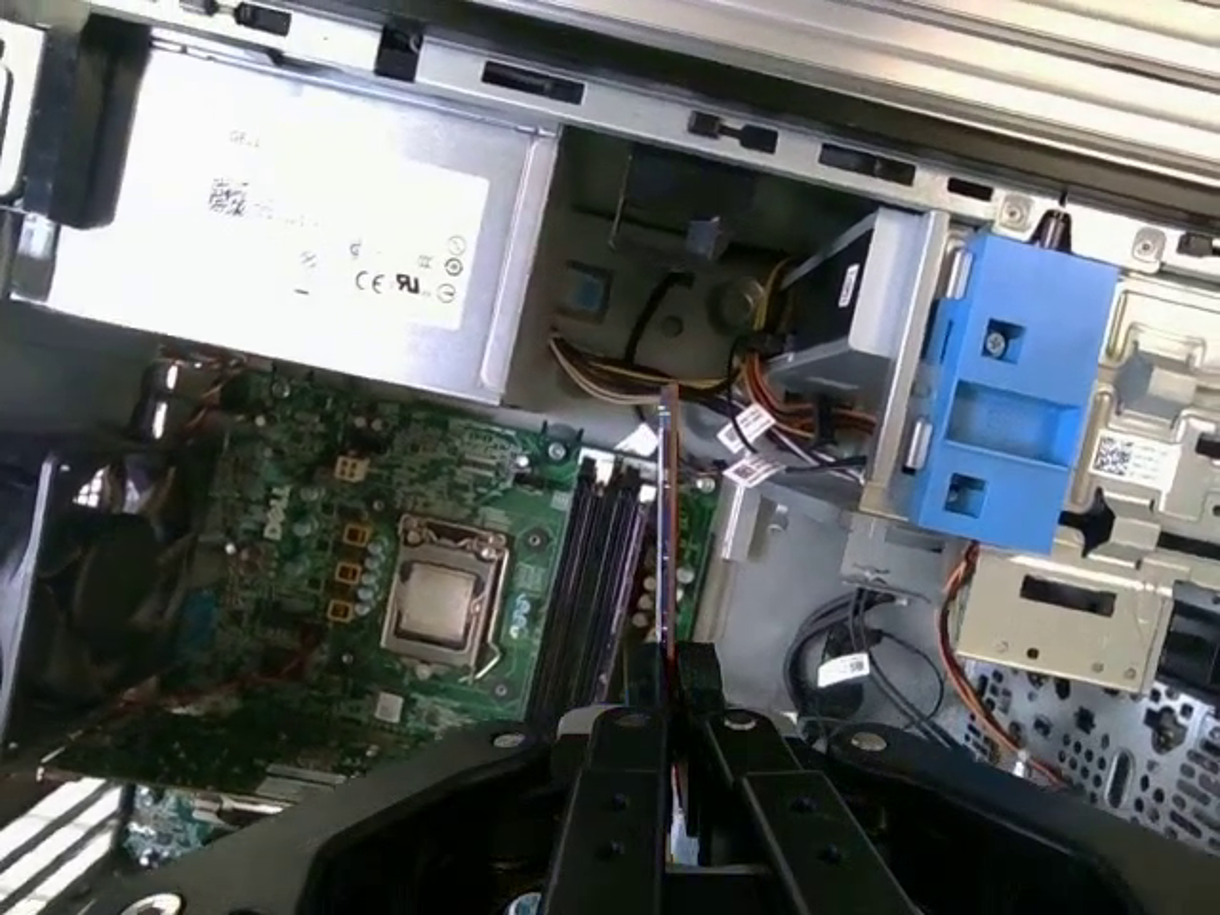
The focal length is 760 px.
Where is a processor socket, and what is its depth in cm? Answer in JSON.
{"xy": [443, 609], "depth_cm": 35.4}
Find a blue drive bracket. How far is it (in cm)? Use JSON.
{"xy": [1015, 344], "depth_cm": 20.7}
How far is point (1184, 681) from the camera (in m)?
0.250
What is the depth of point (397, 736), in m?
0.358
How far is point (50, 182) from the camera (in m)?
0.195
